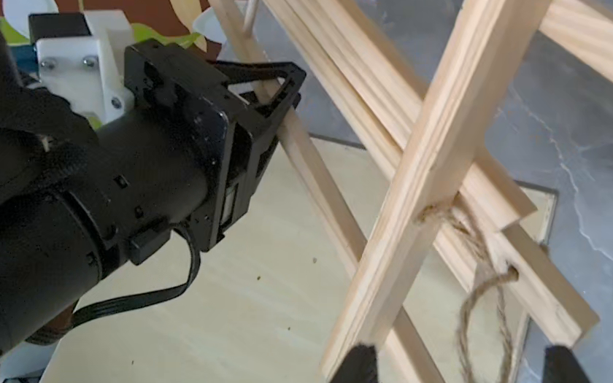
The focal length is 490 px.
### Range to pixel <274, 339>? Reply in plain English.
42.2 centimeters.

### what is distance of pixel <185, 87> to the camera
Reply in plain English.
That's 25.8 centimeters.

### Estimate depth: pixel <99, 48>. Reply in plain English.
Roughly 30.1 centimeters.

